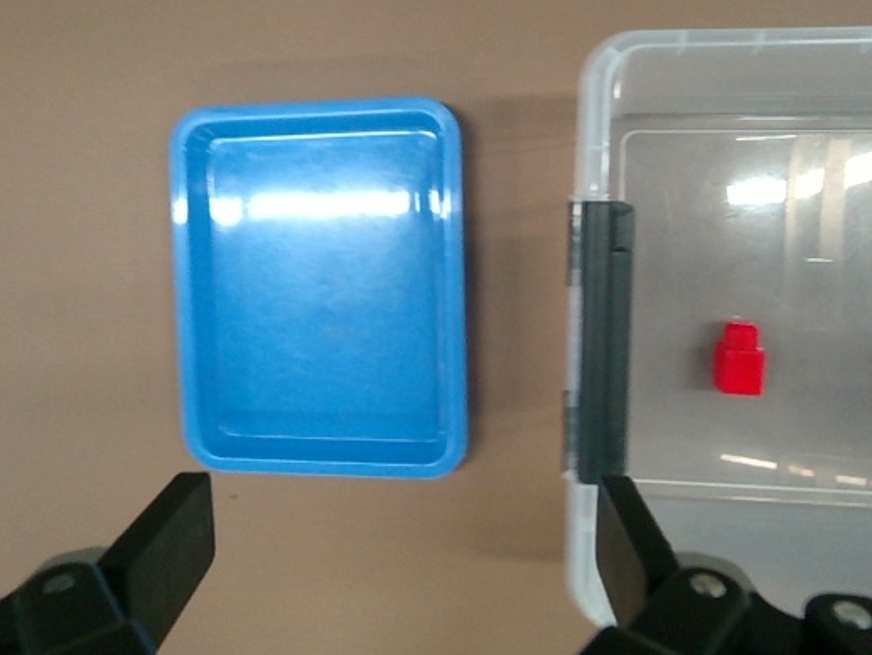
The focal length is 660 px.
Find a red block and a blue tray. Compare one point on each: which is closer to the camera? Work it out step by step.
Red block: at (737, 353), depth ≈ 52.5 cm
Blue tray: at (317, 210), depth ≈ 60.0 cm
Depths: 52.5 < 60.0
Answer: red block
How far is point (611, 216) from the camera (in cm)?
40.2
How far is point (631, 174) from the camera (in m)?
0.56
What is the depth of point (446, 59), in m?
0.58
